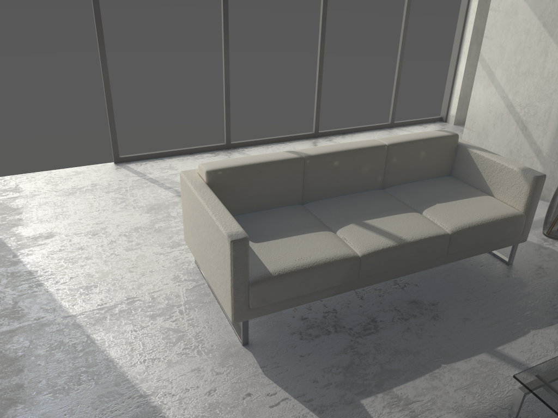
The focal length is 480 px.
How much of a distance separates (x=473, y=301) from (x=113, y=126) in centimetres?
308

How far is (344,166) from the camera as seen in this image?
9.20ft

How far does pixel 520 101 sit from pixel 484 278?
1.78m

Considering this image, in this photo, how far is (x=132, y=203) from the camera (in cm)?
354

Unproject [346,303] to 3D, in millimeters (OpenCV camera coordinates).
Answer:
(361, 503, 2572)

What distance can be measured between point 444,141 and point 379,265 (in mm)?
1131

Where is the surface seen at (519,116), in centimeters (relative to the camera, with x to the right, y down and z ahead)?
(193, -74, 388)

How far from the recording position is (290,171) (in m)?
2.66

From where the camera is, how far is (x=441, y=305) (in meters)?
2.58

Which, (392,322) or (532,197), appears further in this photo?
(532,197)

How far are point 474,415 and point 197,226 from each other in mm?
1495

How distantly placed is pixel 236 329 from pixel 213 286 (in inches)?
9.3

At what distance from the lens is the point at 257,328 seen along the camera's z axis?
2377 mm

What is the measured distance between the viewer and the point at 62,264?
2816 mm

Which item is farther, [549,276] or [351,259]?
[549,276]

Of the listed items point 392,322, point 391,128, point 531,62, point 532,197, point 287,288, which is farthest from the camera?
point 391,128

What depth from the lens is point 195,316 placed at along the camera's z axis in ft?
8.02

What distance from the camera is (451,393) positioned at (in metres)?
2.05

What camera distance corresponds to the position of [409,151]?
2.97m

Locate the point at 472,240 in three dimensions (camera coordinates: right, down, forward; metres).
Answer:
(1.05, 0.17, 2.63)

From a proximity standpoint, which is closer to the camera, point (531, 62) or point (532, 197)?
point (532, 197)

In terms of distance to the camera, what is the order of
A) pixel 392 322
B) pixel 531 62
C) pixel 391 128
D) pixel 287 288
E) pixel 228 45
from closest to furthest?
pixel 287 288, pixel 392 322, pixel 531 62, pixel 228 45, pixel 391 128

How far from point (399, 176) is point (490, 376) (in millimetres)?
1316
